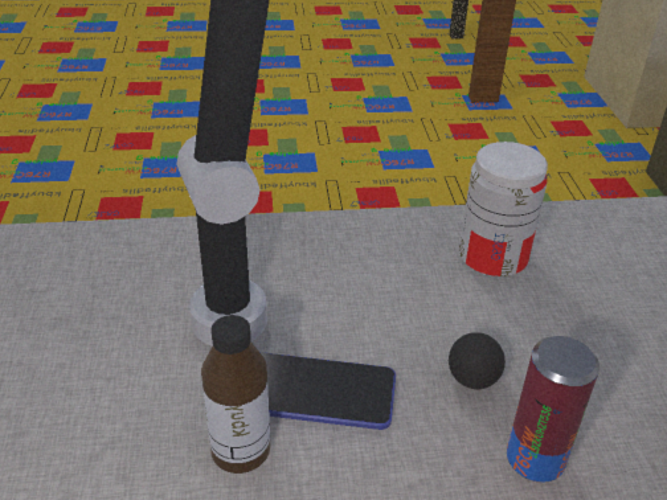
Between the spot at pixel (200,228) and the bottle at (236,397), the one lying at greater depth is the spot at pixel (200,228).
The photo places the jar at (503,208) at a depth of 80.3 cm.
From the viewpoint of this photo, the spot at pixel (217,238) is 70.1 cm away.
A string stretched from the spot at pixel (64,128) to the spot at pixel (269,373) would measure 212.1 cm.
The depth of the ball at (477,360) exceeds that of the can at (551,408) by 11.0 cm.
The spot at pixel (269,373) lies at roughly 73.7 cm from the camera.
The distance between the lens and the spot at pixel (27,426) is 69.4 cm.
The depth of the spot at pixel (197,250) is 89.6 cm.
